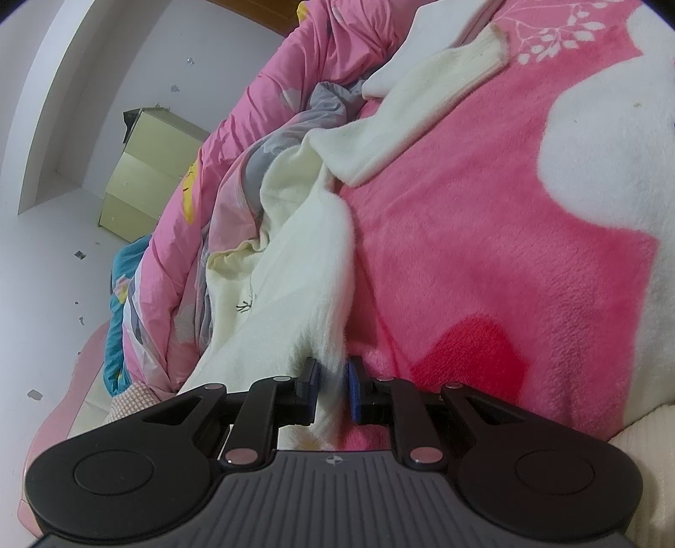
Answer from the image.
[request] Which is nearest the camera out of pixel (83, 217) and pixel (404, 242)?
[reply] Pixel (404, 242)
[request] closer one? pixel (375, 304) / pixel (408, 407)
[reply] Pixel (408, 407)
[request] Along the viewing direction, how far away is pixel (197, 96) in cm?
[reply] 215 cm
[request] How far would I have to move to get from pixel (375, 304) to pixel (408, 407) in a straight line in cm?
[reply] 11 cm
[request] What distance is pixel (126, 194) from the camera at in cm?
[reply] 203 cm
